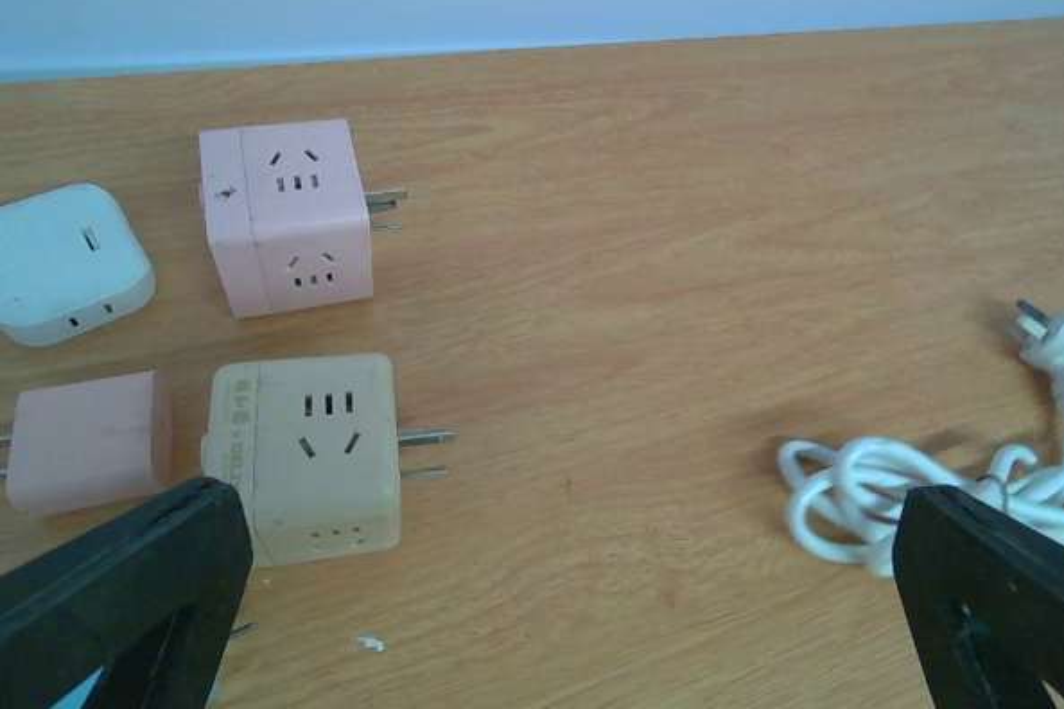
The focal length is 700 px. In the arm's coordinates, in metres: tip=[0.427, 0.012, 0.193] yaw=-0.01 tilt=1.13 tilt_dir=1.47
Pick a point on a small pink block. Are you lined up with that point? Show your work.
Small pink block: at (90, 440)
Spot straight below the gripper: (470, 699)
Offset right in the picture ≈ -0.138 m
Offset up in the picture ≈ 0.067 m
Picture right, in the arm's axes = (cos(yaw), sin(yaw)) = (cos(-0.01), sin(-0.01)) = (1.000, -0.010)
Picture up, in the arm's axes = (-sin(yaw), cos(yaw)) = (0.010, 1.000)
Move = offset right × picture right + offset up × picture up = -0.138 × (1.000, -0.010) + 0.067 × (0.010, 1.000) = (-0.137, 0.068) m
Goal = tip + move = (0.427, 0.012) + (-0.137, 0.068) = (0.290, 0.080) m
Distance to move = √((-0.137)² + 0.068²) = 0.153 m
Lined up (within 0.02 m)? 0.153 ≥ 0.02, so no
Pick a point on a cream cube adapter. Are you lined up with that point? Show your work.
Cream cube adapter: at (300, 435)
Spot straight below the gripper: (470, 699)
Offset right in the picture ≈ -0.064 m
Offset up in the picture ≈ 0.063 m
Picture right, in the arm's axes = (cos(yaw), sin(yaw)) = (cos(-0.01), sin(-0.01)) = (1.000, -0.010)
Picture up, in the arm's axes = (-sin(yaw), cos(yaw)) = (0.010, 1.000)
Move = offset right × picture right + offset up × picture up = -0.064 × (1.000, -0.010) + 0.063 × (0.010, 1.000) = (-0.063, 0.064) m
Goal = tip + move = (0.427, 0.012) + (-0.063, 0.064) = (0.364, 0.076) m
Distance to move = √((-0.063)² + 0.064²) = 0.090 m
Lined up (within 0.02 m)? 0.090 ≥ 0.02, so no
